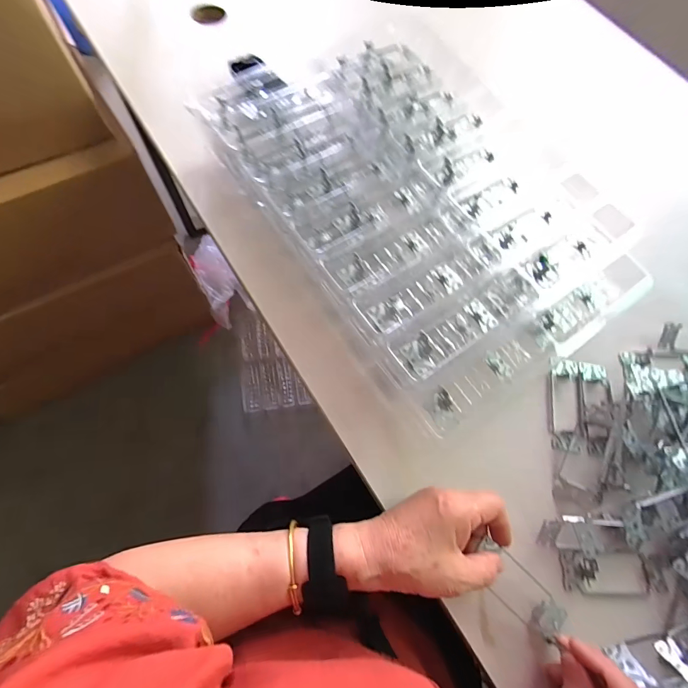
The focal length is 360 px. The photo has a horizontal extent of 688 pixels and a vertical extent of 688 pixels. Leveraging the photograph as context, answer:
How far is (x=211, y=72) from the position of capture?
55.0 centimetres

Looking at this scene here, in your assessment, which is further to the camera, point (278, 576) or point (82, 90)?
point (82, 90)

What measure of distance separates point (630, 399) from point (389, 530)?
1.029 feet

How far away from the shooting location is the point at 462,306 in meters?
0.365

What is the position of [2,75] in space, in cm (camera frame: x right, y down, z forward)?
(-41.0, -32.3, 42.7)

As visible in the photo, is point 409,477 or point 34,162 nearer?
point 409,477

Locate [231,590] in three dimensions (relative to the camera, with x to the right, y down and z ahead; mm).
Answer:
(-86, 188, 271)

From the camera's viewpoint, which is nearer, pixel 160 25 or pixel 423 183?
pixel 423 183

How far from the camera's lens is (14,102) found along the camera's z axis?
44.9 centimetres

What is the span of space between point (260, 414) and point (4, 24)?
890mm

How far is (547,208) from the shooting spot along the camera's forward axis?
0.407 metres

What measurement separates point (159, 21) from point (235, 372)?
805 millimetres

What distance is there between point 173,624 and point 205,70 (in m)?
0.690

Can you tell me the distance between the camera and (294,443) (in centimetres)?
101.2

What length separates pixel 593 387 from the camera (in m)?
0.419

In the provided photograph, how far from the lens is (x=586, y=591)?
0.337 metres

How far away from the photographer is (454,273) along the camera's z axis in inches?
14.89

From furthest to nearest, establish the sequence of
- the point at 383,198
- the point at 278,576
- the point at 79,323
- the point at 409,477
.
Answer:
the point at 79,323, the point at 383,198, the point at 409,477, the point at 278,576

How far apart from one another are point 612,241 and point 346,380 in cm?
31.9

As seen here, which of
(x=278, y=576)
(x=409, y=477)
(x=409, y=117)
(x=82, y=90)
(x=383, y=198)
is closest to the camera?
(x=278, y=576)

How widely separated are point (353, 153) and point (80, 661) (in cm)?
48.3

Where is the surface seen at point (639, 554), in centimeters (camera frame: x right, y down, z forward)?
(29.3, 20.9, 35.2)

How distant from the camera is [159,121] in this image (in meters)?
0.506
